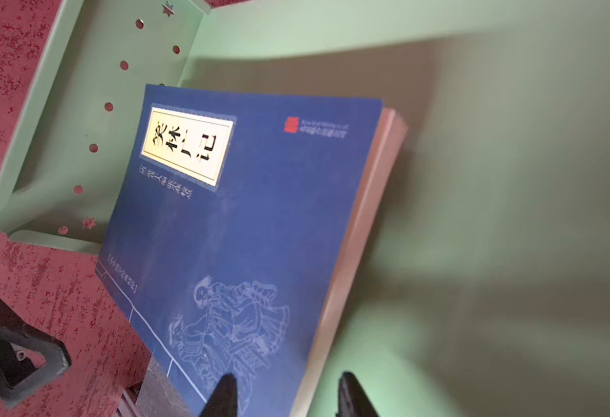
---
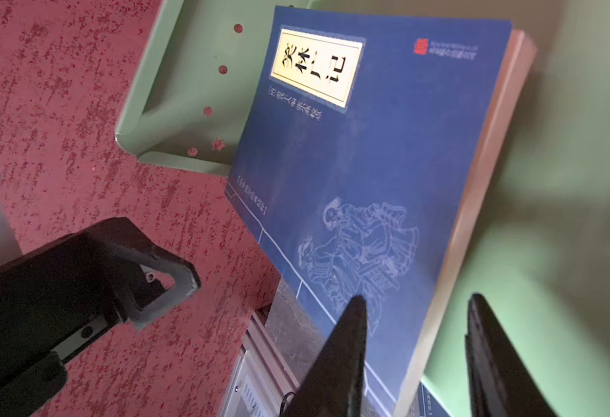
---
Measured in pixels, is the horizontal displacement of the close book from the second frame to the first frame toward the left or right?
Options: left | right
left
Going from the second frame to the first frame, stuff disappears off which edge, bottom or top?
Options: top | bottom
bottom
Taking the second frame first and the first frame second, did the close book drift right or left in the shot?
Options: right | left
left
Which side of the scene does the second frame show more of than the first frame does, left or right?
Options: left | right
left
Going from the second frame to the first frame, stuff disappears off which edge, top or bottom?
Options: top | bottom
bottom
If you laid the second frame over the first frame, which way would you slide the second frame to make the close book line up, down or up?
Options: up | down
down
